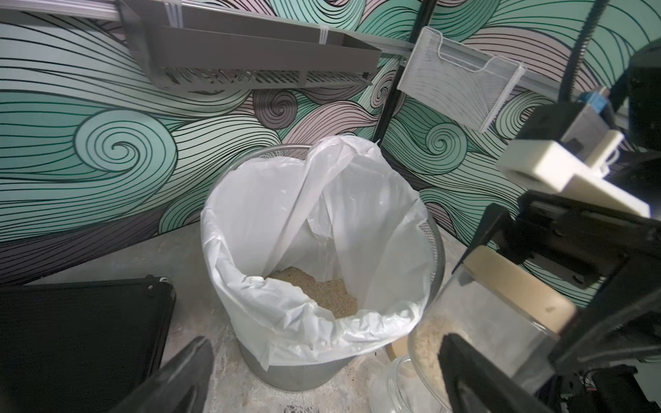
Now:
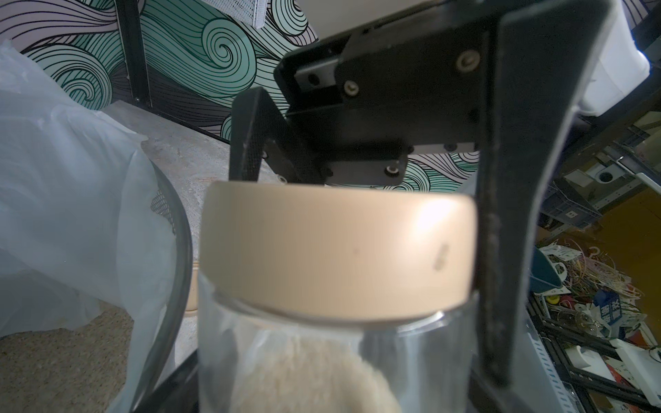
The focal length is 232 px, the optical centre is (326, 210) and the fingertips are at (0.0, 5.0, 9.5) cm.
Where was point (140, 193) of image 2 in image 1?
[416, 219]
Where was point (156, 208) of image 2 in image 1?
[421, 228]
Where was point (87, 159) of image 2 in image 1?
[388, 197]
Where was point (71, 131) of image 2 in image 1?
[390, 183]
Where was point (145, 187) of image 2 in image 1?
[419, 217]
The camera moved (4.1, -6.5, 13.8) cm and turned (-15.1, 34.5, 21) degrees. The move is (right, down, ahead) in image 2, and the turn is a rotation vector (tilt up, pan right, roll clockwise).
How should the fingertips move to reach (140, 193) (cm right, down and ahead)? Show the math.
In image 1: (416, 219)
Lens distortion: small
Corrected for the turn = (416, 219) rotated by (15.1, -34.5, -21) degrees = (260, 150)
Disparity in x = 260 - 140 = 120 px
Pixels from centre = 260 - 326 = -66 px
Depth = (focal length * move right - pixels from centre * move ahead) / disparity = (232 * 4.1 - (-66) * 13.8) / 120 = (951.2 - (-910.8)) / 120 = 1862 / 120 = 15.5 cm
Right of the camera = (x - centre x) * depth / focal length = (140 - 326) * 15.5 / 232 = -12.4 cm
Down from the camera = (y - centre y) * depth / focal length = (193 - 210) * 15.5 / 232 = -1.1 cm
Offset = (right, down, depth) - fingertips = (-12.4, -1.1, 15.5) - (0.0, 5.0, 9.5) = (-12.4, -6.1, 6.0) cm
Between the fingers? no
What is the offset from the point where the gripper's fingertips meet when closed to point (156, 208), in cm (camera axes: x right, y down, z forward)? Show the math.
In image 1: (421, 228)
Lens distortion: small
Corrected for the turn = (421, 228) rotated by (15.1, -34.5, -21) degrees = (267, 158)
Disparity in x = 267 - 156 = 111 px
Pixels from centre = 267 - 326 = -59 px
Depth = (focal length * move right - pixels from centre * move ahead) / disparity = (232 * 4.1 - (-59) * 13.8) / 111 = (951.2 - (-814.2)) / 111 = 1765.4 / 111 = 15.9 cm
Right of the camera = (x - centre x) * depth / focal length = (156 - 326) * 15.9 / 232 = -11.7 cm
Down from the camera = (y - centre y) * depth / focal length = (208 - 210) * 15.9 / 232 = -0.1 cm
Offset = (right, down, depth) - fingertips = (-11.7, -0.1, 15.9) - (0.0, 5.0, 9.5) = (-11.7, -5.1, 6.4) cm
Between the fingers? no
